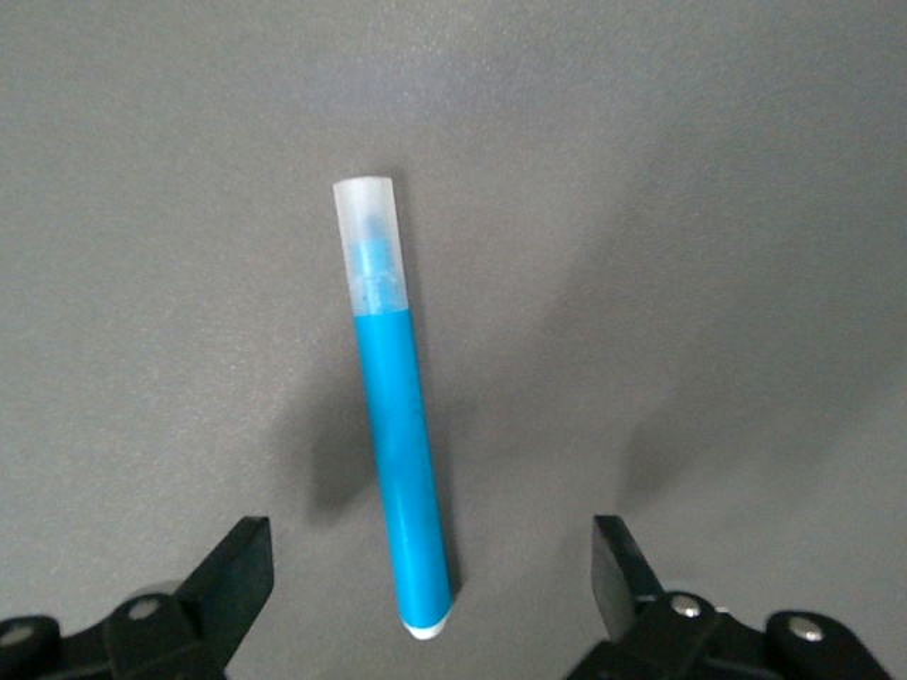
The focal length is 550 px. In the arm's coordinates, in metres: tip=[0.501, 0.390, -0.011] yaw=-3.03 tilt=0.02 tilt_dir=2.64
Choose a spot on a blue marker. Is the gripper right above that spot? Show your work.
Blue marker: at (394, 438)
Where the gripper would land: (421, 541)
Offset right in the image ~ -0.006 m
Offset up in the image ~ 0.035 m
Image right, in the arm's axes = (cos(yaw), sin(yaw)) = (cos(-3.03), sin(-3.03)) = (-0.994, -0.111)
Image up, in the arm's axes = (-sin(yaw), cos(yaw)) = (0.111, -0.994)
Move = offset right * image right + offset up * image up = -0.006 * (-0.994, -0.111) + 0.035 * (0.111, -0.994) = (0.010, -0.034) m
Target = tip + move = (0.501, 0.390) + (0.010, -0.034) = (0.511, 0.356) m
Length of the move = sqrt(0.010**2 + (-0.034)**2) = 0.035 m
Lined up (within 0.02 m)? 0.035 >= 0.02, so no
